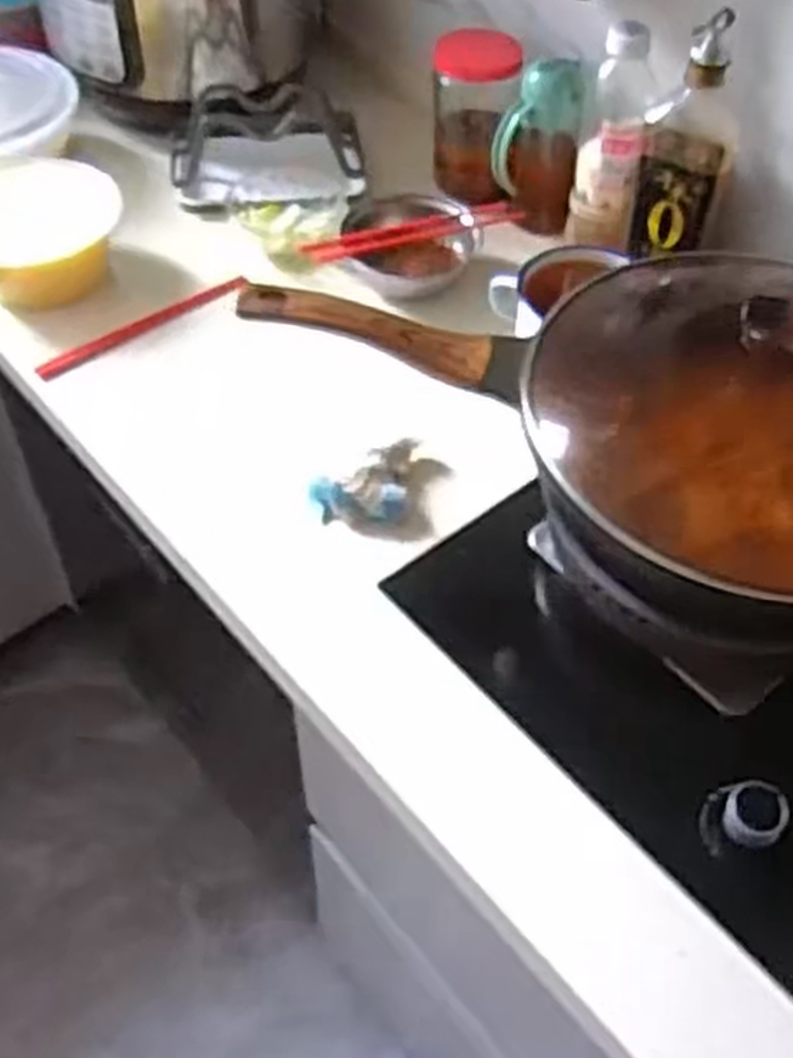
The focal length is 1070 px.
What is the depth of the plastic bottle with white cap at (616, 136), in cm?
106.2
